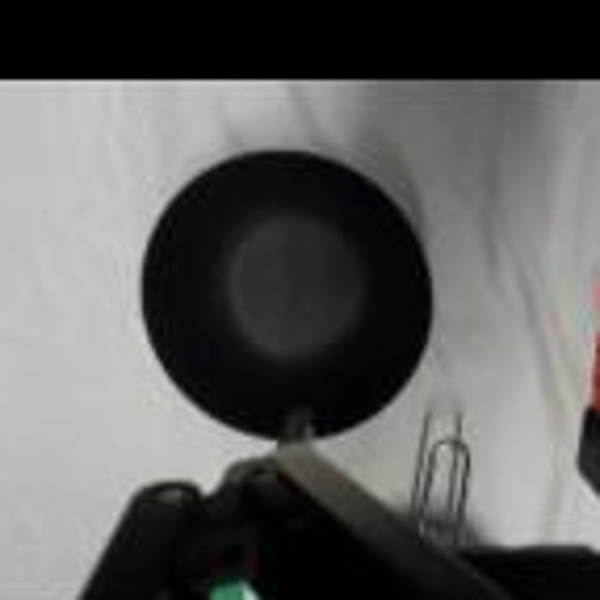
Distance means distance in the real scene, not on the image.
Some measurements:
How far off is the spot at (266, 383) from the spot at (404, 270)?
12.7 cm.
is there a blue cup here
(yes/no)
No.
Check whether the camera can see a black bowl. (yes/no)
Yes.
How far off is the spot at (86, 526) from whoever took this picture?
42.7 cm.
